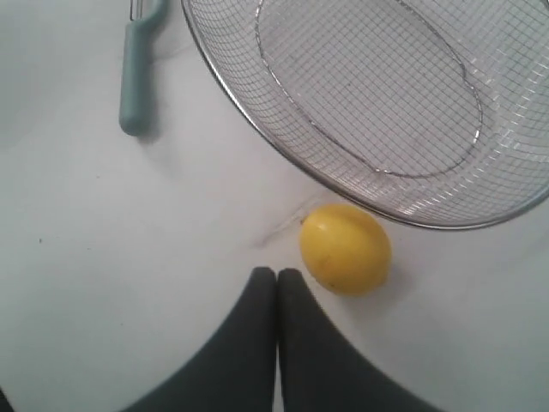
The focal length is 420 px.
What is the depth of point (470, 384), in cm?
29.9
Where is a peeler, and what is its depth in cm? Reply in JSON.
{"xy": [135, 94], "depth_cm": 34.4}
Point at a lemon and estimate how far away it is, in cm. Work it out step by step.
Pixel: (346, 246)
Opposite edges: (300, 249), (390, 249)
Size in pixels = 390 − 300 = 90 px
Actual size ≈ 6.0 cm
Distance = focal length × actual size / size in pixels = 420 × 6.0 / 90 = 28.0 cm
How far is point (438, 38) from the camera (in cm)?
35.1
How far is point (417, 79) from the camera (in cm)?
34.6
